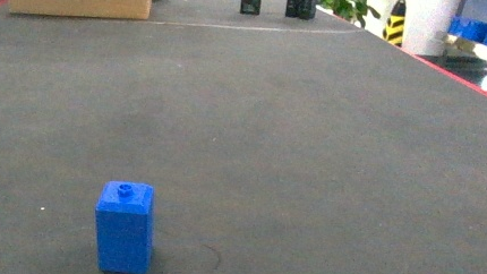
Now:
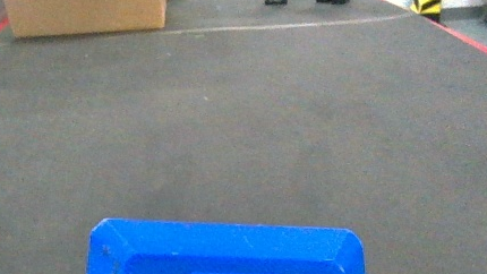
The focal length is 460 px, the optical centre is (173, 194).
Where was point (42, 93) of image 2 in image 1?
[34, 51]
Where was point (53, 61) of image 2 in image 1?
[45, 31]
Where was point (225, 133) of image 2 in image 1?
[193, 87]
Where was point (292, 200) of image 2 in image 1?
[242, 129]
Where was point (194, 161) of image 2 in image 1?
[164, 101]
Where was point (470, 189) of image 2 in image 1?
[384, 134]
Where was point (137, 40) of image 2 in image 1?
[122, 25]
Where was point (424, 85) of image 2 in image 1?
[363, 74]
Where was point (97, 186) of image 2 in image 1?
[81, 109]
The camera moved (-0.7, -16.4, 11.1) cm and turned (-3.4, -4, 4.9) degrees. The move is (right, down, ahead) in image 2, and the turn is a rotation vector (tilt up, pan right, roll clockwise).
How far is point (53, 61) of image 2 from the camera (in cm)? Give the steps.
Match in image 1: (45, 31)
Lens distortion: small
With the camera's turn undone = (45, 31) rotated by (3.4, 4, -4.9) degrees = (62, 13)
Shift in y = 13 - 61 = -48 px
Pixels from centre = 13 - 194 = -181 px
Depth = (focal length × move down - pixels from centre × move ahead) / shift = (460 × (-16.4) - (-181) × 11.1) / (-48) = (-7544 - (-2009.1)) / (-48) = -5534.9 / (-48) = 115.3 cm
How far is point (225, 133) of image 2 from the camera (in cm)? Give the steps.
Match in image 1: (193, 87)
Lens distortion: small
With the camera's turn undone = (193, 87) rotated by (3.4, 4, -4.9) degrees = (215, 54)
Shift in y = 54 - 133 = -79 px
Pixels from centre = 54 - 194 = -140 px
Depth = (focal length × move down - pixels from centre × move ahead) / shift = (460 × (-16.4) - (-140) × 11.1) / (-79) = (-7544 - (-1554)) / (-79) = -5990 / (-79) = 75.8 cm
